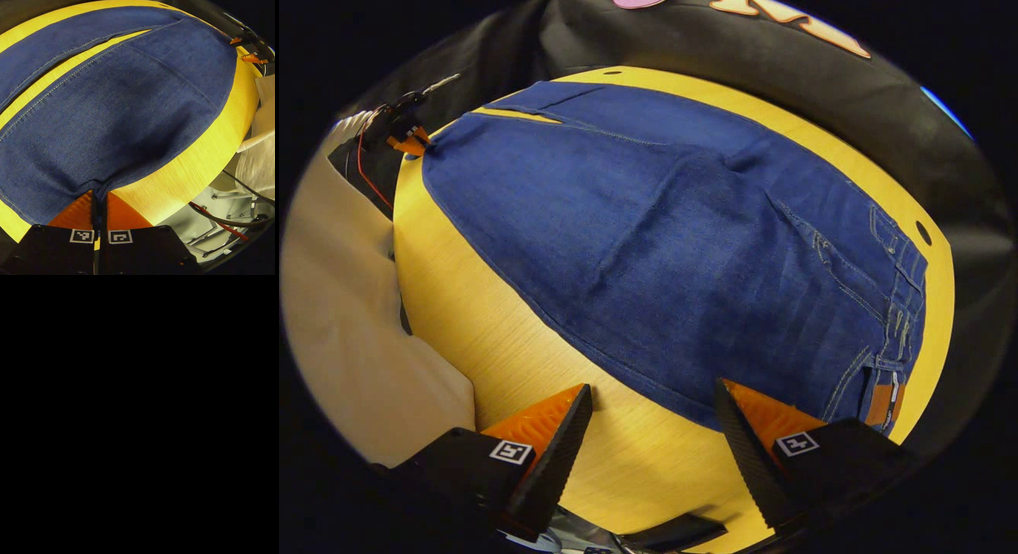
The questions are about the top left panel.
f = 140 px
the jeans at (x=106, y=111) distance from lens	137 millimeters
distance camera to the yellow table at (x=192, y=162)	148 millimeters
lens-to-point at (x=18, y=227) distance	92 millimeters
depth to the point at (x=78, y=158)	125 millimeters
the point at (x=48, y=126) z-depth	124 millimeters
